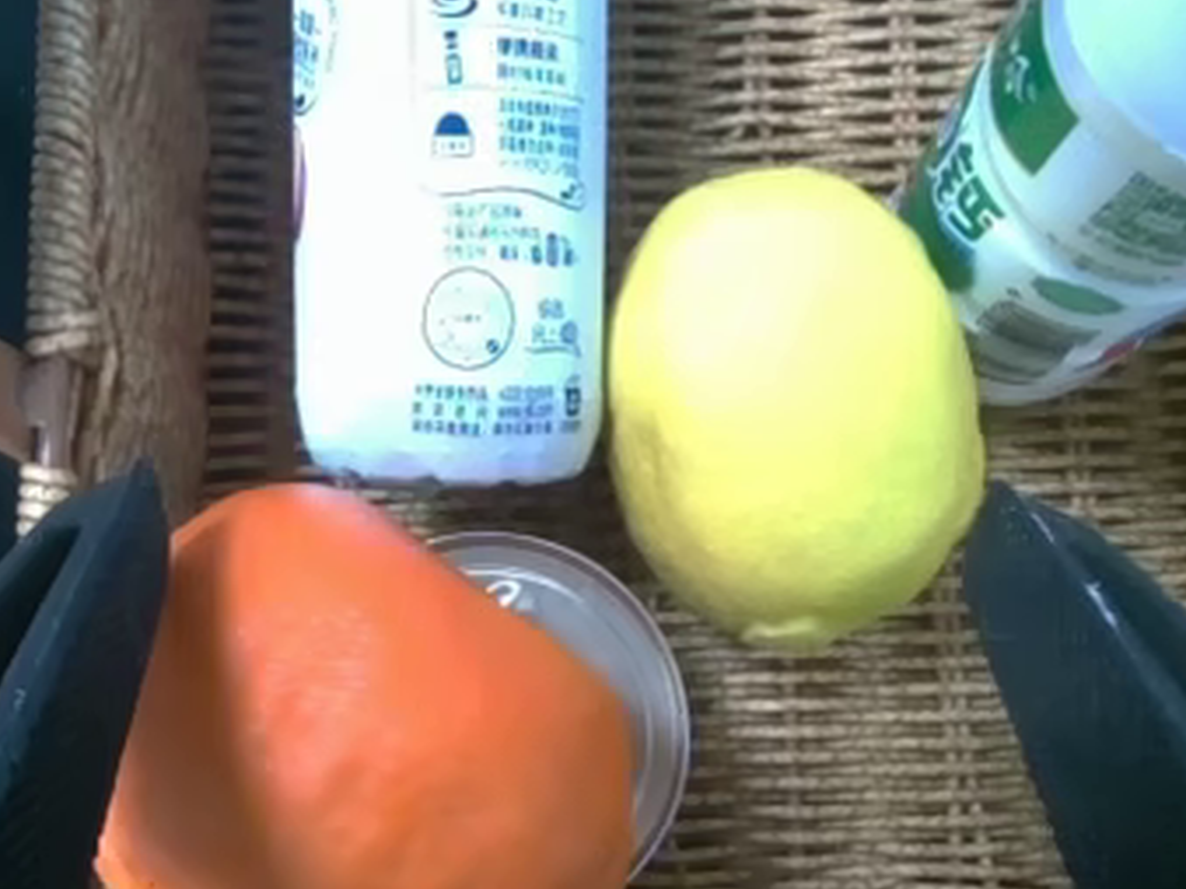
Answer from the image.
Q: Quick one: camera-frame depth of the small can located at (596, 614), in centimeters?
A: It's about 18.5 cm away.
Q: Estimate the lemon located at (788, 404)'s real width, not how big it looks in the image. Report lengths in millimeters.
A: Somewhere near 59 mm.
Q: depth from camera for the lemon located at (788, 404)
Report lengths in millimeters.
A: About 173 mm.
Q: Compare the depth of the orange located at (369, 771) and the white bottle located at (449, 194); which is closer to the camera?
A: The orange is the nearer one.
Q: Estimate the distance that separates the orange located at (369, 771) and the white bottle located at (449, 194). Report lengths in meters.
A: Around 0.088 m, point to point.
